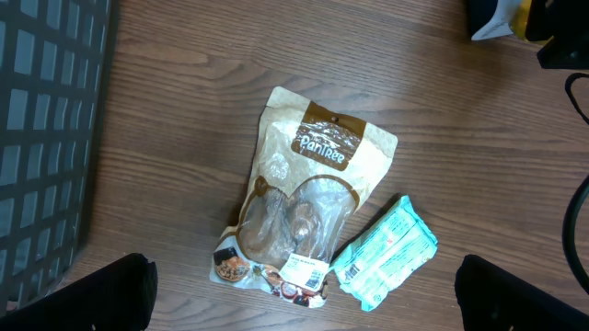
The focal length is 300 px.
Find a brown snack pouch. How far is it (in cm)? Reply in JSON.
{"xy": [308, 199], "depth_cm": 33.3}
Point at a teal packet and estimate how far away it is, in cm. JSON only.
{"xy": [385, 253], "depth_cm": 34.2}
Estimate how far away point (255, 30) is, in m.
0.33
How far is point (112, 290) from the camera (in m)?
0.07
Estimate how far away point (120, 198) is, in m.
0.34
